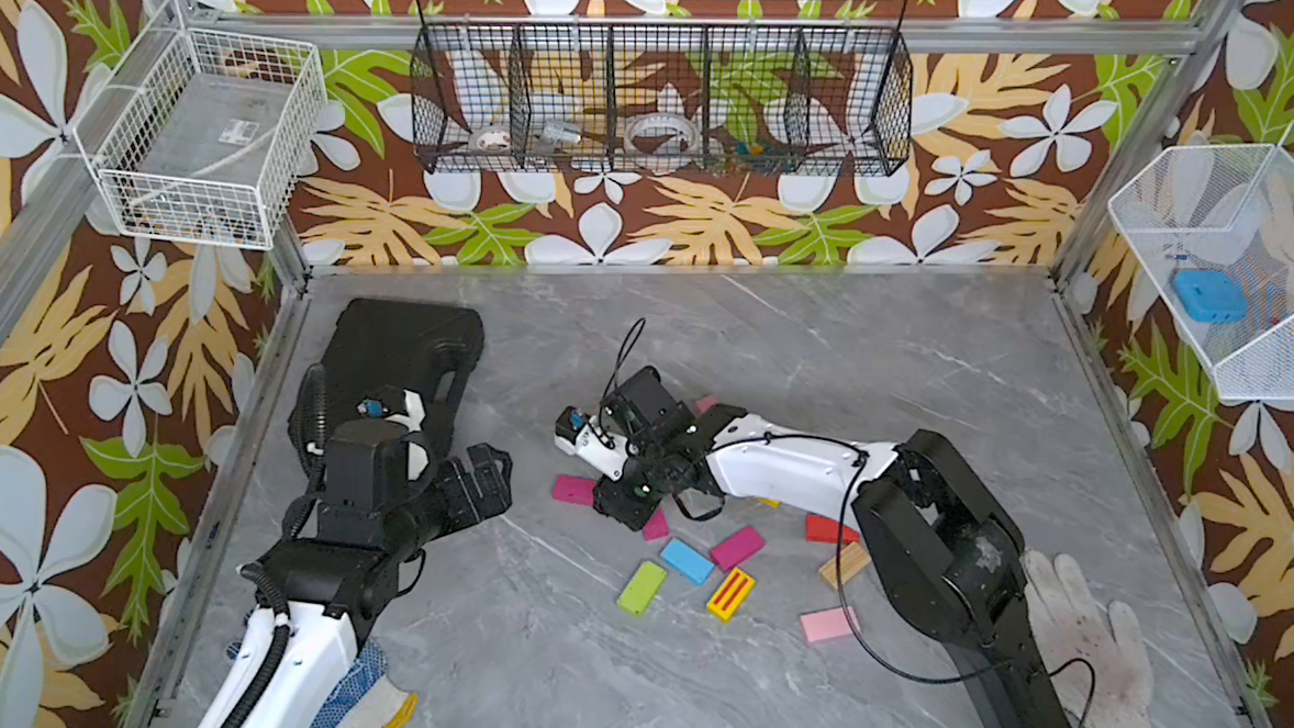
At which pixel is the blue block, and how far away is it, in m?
(693, 564), 0.922 m
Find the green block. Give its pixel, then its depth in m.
(635, 597), 0.902 m
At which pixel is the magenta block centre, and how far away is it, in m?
(739, 547), 0.949 m
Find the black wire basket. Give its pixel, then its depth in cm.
(558, 85), 101.6 cm
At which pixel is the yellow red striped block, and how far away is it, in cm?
(733, 593), 90.0 cm
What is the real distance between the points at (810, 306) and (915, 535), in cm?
66.5
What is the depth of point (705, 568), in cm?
92.1
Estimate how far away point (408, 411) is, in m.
0.749
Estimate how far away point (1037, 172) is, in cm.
113.5
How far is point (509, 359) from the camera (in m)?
1.121
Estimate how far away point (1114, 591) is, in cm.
91.3
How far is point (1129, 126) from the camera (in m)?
1.067
